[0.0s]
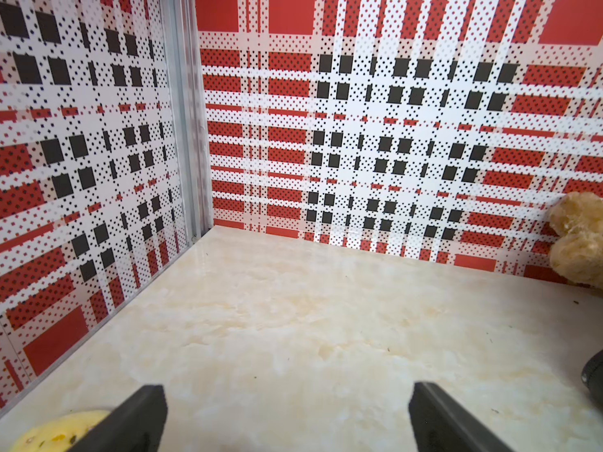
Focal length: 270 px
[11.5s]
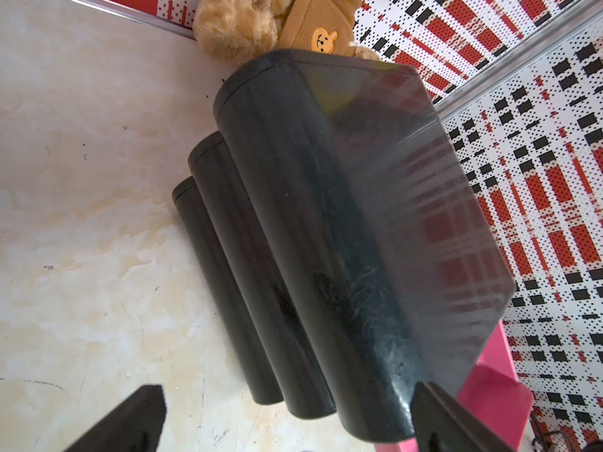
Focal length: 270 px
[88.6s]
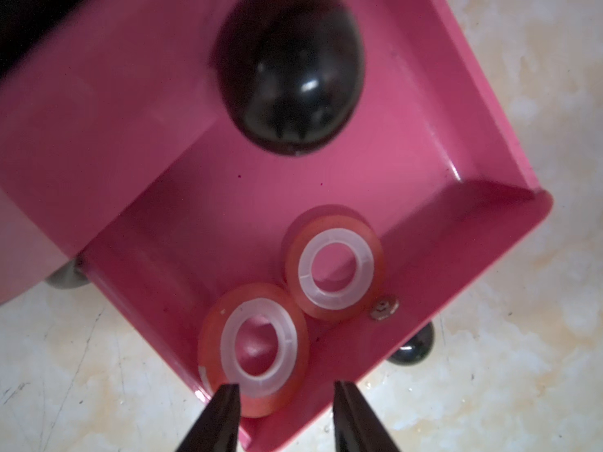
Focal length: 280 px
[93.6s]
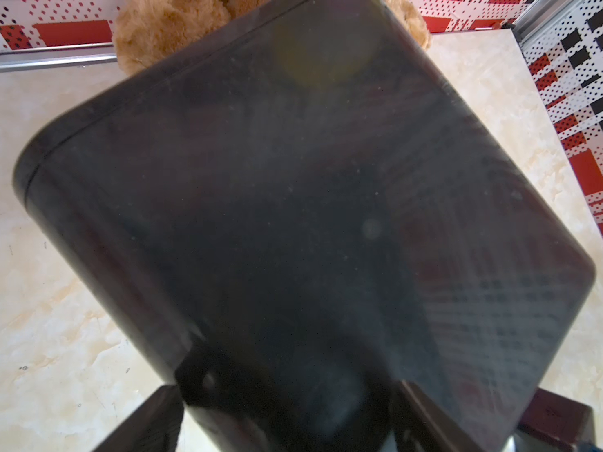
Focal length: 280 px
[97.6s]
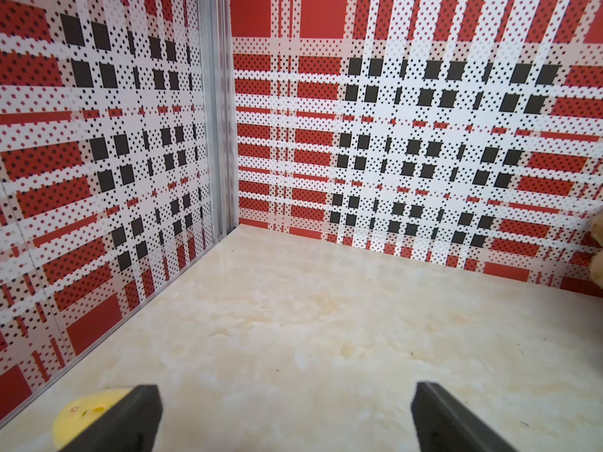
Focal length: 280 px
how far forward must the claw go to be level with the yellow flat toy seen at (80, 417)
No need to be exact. 63mm
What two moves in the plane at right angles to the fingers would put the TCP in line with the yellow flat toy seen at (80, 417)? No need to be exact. left 149mm and down 110mm
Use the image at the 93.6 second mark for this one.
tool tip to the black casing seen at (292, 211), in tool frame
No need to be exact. right 3mm, up 49mm and forward 39mm
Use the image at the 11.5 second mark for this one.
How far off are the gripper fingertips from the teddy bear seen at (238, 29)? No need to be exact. 318mm
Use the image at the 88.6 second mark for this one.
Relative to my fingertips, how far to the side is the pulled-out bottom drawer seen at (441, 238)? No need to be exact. right 87mm
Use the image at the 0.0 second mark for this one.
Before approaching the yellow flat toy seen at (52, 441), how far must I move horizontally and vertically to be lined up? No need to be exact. left 158mm and down 110mm
